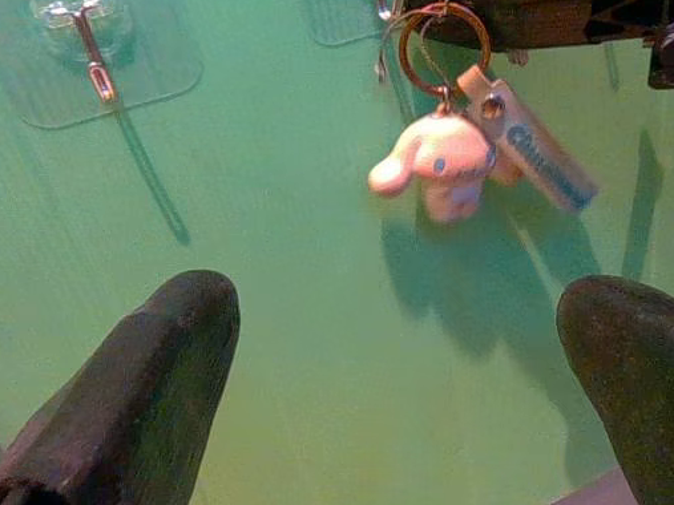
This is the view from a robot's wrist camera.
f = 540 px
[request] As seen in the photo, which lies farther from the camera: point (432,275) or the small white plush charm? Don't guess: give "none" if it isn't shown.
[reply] point (432,275)
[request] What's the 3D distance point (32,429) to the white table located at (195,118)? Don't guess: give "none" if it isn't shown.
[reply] none
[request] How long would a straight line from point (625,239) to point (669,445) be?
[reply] roughly 21.3 cm
